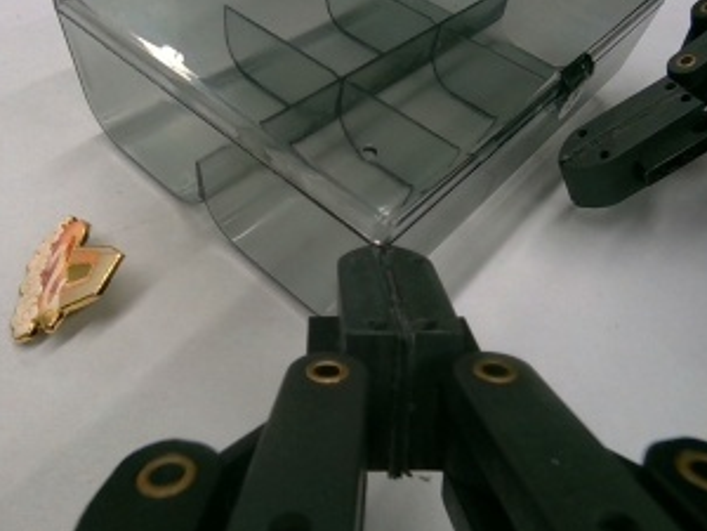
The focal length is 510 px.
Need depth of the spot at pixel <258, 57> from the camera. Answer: 0.200 m.
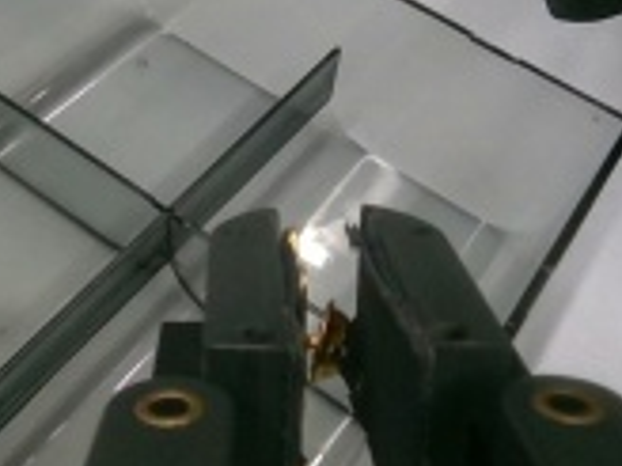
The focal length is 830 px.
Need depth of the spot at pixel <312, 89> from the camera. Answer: 0.183 m.
